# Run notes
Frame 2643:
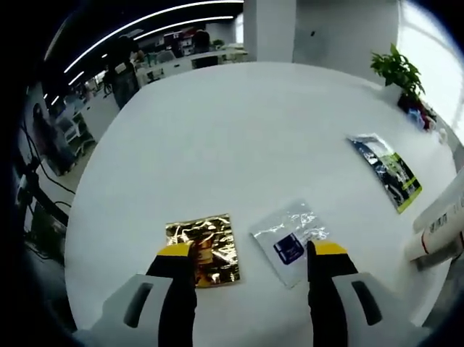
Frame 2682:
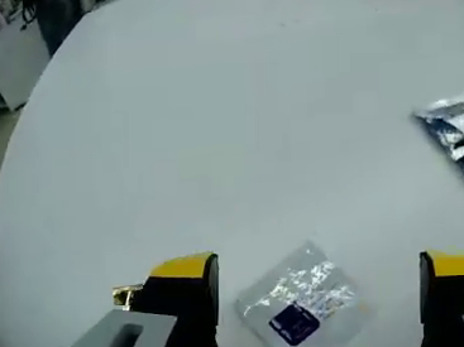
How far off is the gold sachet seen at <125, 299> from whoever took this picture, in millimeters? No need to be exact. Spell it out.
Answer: One hundred sixty-three millimetres.
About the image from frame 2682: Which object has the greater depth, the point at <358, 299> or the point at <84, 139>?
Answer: The point at <84, 139>.
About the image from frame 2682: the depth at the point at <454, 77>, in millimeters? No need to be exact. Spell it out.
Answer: Two hundred twenty-nine millimetres.
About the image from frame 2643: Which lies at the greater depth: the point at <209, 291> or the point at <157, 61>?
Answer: The point at <157, 61>.
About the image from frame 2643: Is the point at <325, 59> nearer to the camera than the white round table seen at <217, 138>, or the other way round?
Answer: The white round table seen at <217, 138>.
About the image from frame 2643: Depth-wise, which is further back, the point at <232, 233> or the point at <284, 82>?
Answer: The point at <284, 82>.
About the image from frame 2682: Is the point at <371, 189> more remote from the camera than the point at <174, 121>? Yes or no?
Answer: No.
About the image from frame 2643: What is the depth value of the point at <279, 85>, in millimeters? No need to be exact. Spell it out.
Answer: Three hundred eighty-four millimetres.
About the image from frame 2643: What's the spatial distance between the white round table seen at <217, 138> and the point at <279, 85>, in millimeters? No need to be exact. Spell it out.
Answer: Three hundred eight millimetres.
